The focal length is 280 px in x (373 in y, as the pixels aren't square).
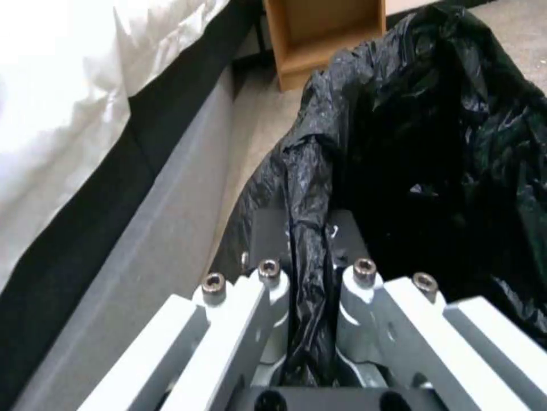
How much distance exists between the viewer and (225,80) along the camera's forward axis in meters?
0.965

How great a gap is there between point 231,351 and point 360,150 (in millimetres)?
118

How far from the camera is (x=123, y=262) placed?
0.415m

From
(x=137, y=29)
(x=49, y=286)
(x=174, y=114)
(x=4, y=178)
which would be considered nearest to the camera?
(x=4, y=178)

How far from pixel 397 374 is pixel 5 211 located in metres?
0.329

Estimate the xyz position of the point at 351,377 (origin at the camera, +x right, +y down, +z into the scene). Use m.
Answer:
(0.028, 0.046, 0.098)

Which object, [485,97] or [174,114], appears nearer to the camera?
[485,97]

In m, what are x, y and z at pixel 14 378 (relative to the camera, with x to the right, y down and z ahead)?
(-0.276, 0.139, 0.292)

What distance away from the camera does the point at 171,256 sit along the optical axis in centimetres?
51.1

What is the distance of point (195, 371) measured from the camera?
0.063m

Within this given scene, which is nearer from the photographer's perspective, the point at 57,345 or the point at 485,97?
the point at 485,97

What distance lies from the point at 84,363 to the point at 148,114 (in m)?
0.318

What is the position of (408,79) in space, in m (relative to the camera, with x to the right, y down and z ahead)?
(0.071, -0.049, 0.145)

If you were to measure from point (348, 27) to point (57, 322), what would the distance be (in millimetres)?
1181

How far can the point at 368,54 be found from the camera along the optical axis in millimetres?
149

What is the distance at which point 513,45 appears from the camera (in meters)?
0.852

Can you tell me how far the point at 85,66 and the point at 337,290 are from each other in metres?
0.356

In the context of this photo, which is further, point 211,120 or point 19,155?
point 211,120

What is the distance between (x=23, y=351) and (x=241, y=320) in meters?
0.362

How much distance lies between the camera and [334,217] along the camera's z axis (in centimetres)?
11.9

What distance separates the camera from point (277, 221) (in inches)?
4.53

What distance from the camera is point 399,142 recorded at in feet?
0.535

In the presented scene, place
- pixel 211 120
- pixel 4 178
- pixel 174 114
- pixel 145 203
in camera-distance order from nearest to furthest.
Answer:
pixel 4 178
pixel 145 203
pixel 174 114
pixel 211 120
